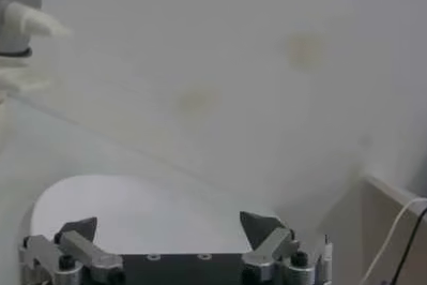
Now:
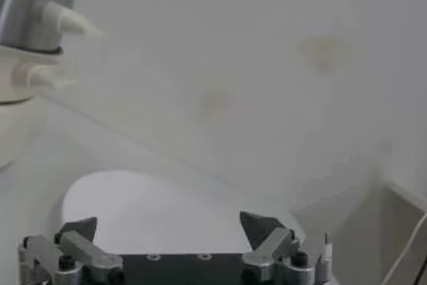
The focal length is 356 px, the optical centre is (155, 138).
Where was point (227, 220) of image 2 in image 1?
[208, 220]
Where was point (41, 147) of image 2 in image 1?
[15, 152]
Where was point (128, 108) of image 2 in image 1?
[108, 110]
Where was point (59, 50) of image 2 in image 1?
[27, 52]
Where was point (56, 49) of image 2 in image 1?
[24, 51]
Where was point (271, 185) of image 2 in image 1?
[253, 184]
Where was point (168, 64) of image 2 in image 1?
[147, 65]
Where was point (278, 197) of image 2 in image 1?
[261, 195]
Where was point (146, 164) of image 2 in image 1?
[126, 166]
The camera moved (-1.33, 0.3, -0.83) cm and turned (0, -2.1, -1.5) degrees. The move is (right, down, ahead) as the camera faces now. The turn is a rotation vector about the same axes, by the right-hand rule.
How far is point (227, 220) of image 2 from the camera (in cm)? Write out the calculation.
Match in image 1: (208, 220)
Lens distortion: small
With the camera's turn undone = (208, 220) rotated by (0, 2.1, 1.5) degrees = (219, 222)
Parallax in x = 219 - 227 = -8 px, too small to triangulate
Depth ≈ 55.8 cm
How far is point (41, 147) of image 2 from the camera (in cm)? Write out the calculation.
Match in image 1: (15, 152)
Lens distortion: small
With the camera's turn undone = (15, 152) rotated by (0, 2.1, 1.5) degrees = (30, 148)
Parallax in x = 30 - 41 = -11 px
Pixels from centre = 30 - 155 = -125 px
Depth = (focal length × move right - pixels from centre × move ahead) / parallax = (356 × (-1.33) - (-125) × (-0.83)) / (-11) = (-473.48 - 103.75) / (-11) = -577.23 / (-11) = 52.5 cm
